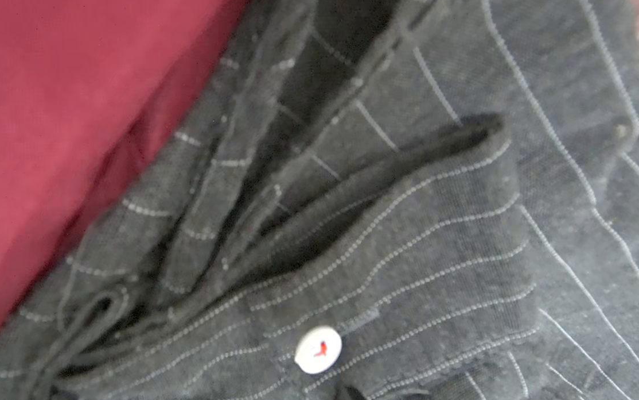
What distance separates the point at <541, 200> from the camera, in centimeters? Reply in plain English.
The camera sees the point at <541, 200> at a depth of 10.5cm.
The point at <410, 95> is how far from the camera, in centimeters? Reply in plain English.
The point at <410, 95> sits 7.9cm from the camera.
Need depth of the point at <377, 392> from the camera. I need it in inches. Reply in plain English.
The point at <377, 392> is at a depth of 3.9in.
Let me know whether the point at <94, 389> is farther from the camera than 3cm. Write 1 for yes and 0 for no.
1
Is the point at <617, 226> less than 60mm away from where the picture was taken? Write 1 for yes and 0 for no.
0
